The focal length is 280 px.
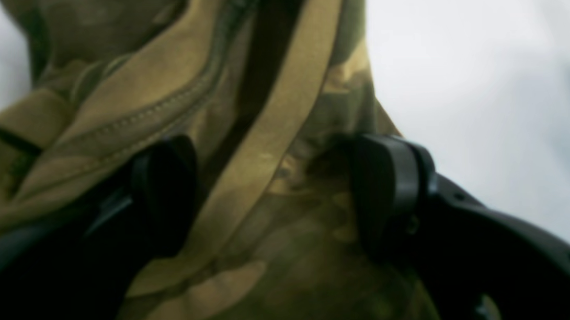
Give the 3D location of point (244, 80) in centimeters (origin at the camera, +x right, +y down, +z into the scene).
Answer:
(-1.4, -2.8, 10.3)

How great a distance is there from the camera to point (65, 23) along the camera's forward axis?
0.327ft

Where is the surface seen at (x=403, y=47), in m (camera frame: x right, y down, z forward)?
(0.054, -0.051, 0.131)

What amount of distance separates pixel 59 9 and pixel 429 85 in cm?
14.8

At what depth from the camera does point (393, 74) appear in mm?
129

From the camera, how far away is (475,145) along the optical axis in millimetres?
124

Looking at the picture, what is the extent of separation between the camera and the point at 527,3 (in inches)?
5.25

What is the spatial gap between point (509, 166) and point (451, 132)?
28mm

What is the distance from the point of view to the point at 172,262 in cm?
8.8

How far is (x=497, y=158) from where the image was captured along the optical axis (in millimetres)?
123

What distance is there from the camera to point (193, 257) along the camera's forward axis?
0.088m

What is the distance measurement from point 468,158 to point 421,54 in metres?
0.051

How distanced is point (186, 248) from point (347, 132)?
6.6cm

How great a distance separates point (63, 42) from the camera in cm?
9.9

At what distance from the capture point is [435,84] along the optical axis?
0.128 meters

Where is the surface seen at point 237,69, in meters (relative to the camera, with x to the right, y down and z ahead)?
(-0.017, -0.032, 0.102)

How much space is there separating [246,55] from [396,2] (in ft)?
0.266
